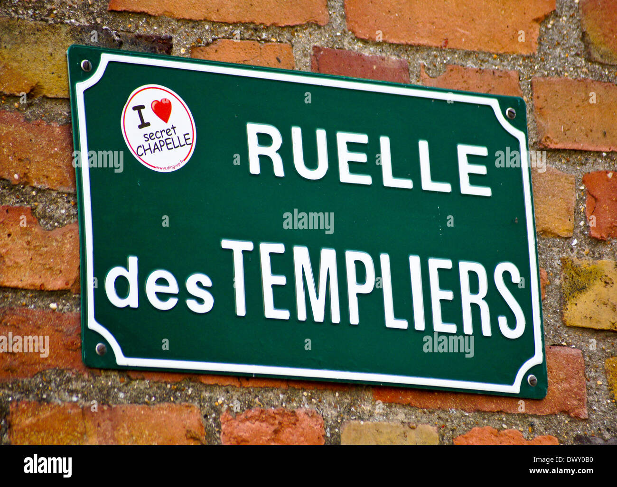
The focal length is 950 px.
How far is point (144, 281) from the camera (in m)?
0.909
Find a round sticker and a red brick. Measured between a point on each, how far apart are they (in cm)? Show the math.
Round sticker: at (158, 128), depth ≈ 93.7 cm
Red brick: at (552, 404), depth ≈ 99.0 cm
Difference in the image plane ≈ 49.0 cm
Depth difference = 99.0 − 93.7 = 5.3 cm
Straight-line distance = √(difference in the image plane² + depth difference²) = √(49.0² + 5.3²) = 49.3 cm
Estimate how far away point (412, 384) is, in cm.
95.1
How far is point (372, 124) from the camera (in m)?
0.994
